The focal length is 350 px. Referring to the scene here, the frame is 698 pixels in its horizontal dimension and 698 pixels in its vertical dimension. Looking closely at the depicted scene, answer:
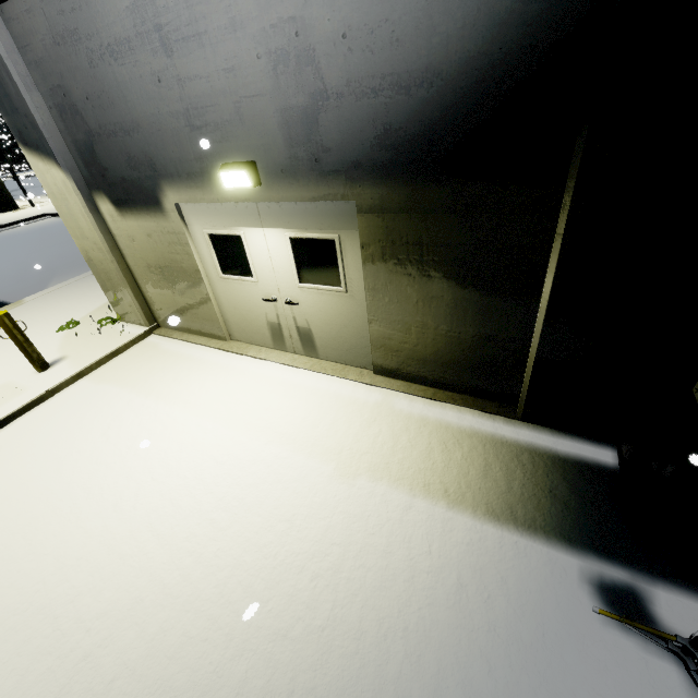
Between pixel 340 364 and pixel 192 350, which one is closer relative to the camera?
pixel 340 364

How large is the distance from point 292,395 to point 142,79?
439 centimetres

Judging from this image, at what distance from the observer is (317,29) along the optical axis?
10.2ft

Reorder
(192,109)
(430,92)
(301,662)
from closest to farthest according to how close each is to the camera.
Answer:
(301,662) → (430,92) → (192,109)

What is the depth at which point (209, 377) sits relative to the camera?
5.79m

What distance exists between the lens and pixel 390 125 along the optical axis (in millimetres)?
3291

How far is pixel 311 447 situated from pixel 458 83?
3955 millimetres

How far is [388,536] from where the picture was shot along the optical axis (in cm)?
335

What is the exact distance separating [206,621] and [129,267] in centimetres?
614

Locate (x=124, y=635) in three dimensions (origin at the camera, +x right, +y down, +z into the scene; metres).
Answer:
(-1.89, 2.41, 2.94)

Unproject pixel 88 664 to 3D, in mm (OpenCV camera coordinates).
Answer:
(-2095, 2543, 2811)

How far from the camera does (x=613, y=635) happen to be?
2570mm

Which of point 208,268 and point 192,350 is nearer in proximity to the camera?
point 208,268

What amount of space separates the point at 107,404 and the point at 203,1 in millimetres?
5353

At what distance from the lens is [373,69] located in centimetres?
310

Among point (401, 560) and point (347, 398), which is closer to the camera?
point (401, 560)

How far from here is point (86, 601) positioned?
3189 millimetres

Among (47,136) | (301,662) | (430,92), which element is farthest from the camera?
(47,136)

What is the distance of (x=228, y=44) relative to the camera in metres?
3.54

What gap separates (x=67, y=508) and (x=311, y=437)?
114 inches

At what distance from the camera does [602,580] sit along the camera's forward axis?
2.85 m

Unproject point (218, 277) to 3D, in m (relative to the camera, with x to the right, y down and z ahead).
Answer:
(-2.16, -1.18, 5.78)

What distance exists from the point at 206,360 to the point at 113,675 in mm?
4266
